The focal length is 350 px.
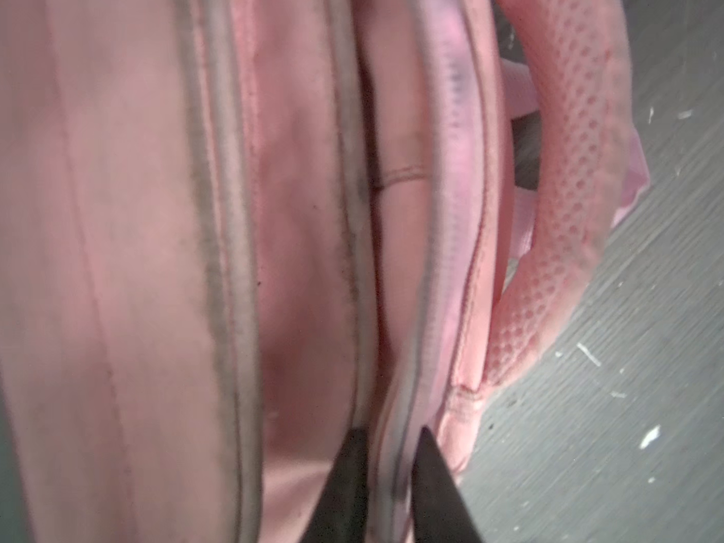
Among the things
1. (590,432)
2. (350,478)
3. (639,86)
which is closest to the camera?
(350,478)

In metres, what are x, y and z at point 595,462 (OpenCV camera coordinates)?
(0.115, 0.087, 0.166)

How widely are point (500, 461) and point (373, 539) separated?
3.94 inches

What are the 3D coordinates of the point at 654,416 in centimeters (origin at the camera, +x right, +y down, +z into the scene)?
(14.6, 6.7, 16.6)

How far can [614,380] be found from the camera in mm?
161

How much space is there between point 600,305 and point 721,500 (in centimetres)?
13.1

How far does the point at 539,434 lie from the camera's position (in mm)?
160

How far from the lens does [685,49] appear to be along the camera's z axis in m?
0.141

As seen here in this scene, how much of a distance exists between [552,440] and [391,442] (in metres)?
0.114

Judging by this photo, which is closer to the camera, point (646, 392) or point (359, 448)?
point (359, 448)

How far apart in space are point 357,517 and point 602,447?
15.4 centimetres

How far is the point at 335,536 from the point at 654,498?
0.659 feet

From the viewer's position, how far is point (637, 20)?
0.451ft

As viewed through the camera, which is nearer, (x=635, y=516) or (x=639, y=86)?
(x=639, y=86)

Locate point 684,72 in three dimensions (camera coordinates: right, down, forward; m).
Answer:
(0.146, -0.084, 0.143)

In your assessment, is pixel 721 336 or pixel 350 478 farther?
pixel 721 336

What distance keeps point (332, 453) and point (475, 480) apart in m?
0.083

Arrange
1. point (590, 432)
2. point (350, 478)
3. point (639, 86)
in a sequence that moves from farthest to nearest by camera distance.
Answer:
1. point (590, 432)
2. point (639, 86)
3. point (350, 478)

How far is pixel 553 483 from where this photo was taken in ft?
0.541

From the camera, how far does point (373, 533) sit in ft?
0.279

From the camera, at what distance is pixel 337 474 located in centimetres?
7.7

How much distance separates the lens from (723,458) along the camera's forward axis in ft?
0.570

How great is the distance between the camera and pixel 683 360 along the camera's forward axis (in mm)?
163
